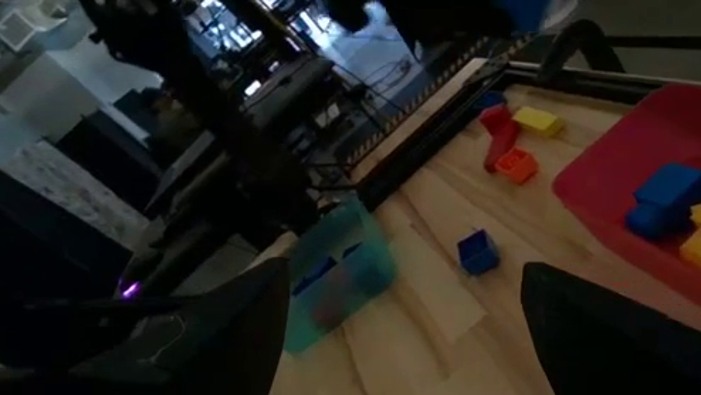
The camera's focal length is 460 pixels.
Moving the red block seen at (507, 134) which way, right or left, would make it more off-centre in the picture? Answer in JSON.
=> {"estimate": "right"}
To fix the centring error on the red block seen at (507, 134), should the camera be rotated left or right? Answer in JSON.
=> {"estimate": "right"}
